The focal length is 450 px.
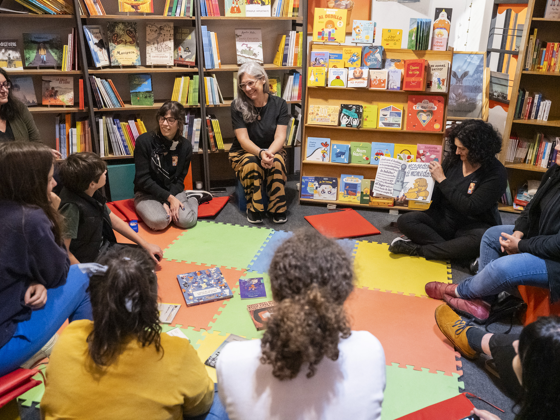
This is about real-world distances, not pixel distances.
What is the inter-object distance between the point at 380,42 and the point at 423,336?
11.1 feet

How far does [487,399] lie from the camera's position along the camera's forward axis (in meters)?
2.09

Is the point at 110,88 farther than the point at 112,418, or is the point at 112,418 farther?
the point at 110,88

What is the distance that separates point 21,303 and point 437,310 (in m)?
2.07

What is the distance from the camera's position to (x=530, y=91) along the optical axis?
3980 mm

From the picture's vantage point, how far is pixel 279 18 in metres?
4.10

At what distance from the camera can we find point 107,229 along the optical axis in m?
2.91

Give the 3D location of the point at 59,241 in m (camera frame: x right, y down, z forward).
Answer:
(-0.95, 0.14, 1.95)

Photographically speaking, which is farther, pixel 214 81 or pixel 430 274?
pixel 214 81

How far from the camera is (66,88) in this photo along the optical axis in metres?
4.00

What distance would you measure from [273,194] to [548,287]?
2164mm

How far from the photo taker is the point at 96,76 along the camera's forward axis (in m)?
4.06

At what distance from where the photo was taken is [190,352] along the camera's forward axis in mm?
1499

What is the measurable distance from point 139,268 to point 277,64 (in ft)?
11.1

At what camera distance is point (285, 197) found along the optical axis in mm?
4074

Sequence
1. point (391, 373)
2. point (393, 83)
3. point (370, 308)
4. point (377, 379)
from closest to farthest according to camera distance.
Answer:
1. point (377, 379)
2. point (391, 373)
3. point (370, 308)
4. point (393, 83)

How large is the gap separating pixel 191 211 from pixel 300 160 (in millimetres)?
1139

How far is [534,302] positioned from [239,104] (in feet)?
8.67

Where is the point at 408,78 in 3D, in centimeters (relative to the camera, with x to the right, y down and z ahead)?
(107, -109, 373)

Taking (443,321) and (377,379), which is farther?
(443,321)

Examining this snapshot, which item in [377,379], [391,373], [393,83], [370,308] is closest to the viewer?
[377,379]

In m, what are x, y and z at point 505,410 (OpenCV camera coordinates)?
(1.01, 0.90, 2.01)

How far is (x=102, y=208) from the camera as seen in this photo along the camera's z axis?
110 inches
